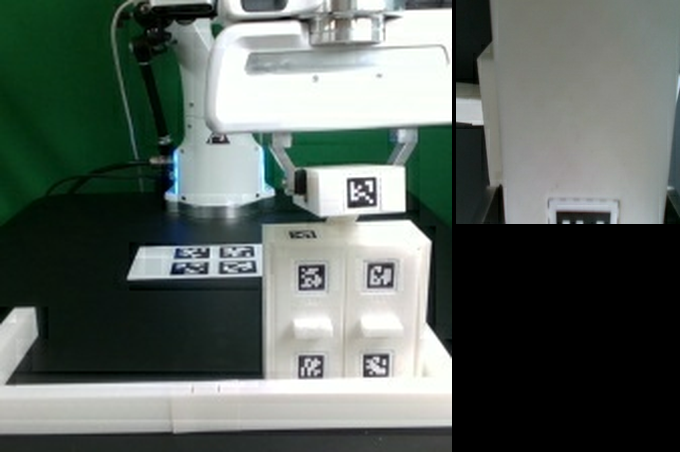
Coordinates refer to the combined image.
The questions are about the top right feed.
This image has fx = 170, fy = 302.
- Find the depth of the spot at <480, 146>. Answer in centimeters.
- ~25.7 cm
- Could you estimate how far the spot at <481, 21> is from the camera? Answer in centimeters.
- ~21.8 cm
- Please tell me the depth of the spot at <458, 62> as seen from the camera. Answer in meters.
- ~0.229 m
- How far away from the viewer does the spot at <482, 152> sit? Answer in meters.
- ~0.260 m
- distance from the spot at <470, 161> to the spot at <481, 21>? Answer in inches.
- ~4.9 in
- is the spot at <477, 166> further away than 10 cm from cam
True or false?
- true
